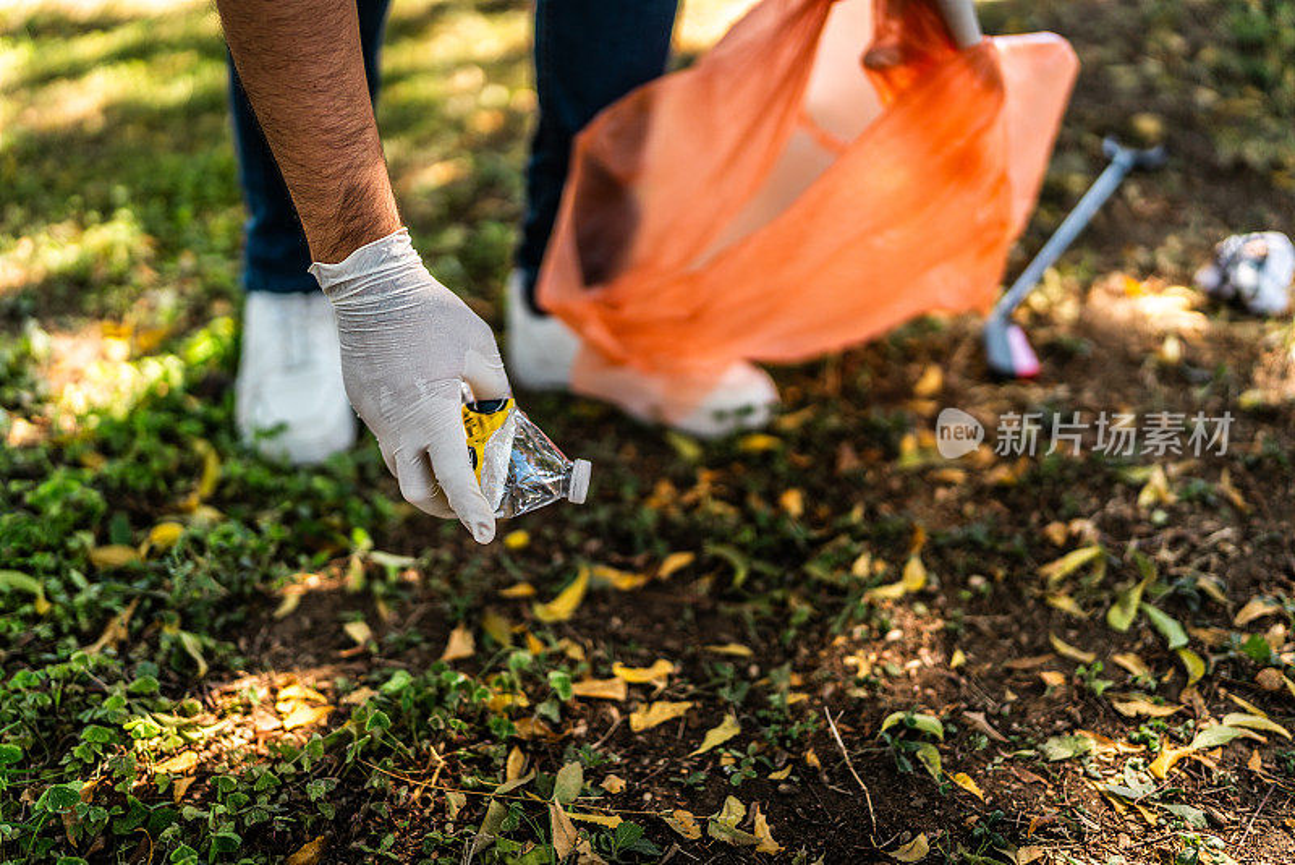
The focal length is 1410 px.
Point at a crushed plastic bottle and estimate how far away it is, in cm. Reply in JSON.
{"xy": [518, 460], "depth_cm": 94.1}
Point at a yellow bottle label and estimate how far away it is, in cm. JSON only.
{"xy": [483, 426], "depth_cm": 91.0}
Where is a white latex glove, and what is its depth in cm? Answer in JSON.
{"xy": [415, 371], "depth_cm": 88.2}
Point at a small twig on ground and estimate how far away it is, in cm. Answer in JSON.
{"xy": [852, 771], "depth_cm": 94.7}
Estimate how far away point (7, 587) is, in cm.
102.3
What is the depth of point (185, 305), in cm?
138.4
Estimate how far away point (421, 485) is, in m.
0.91
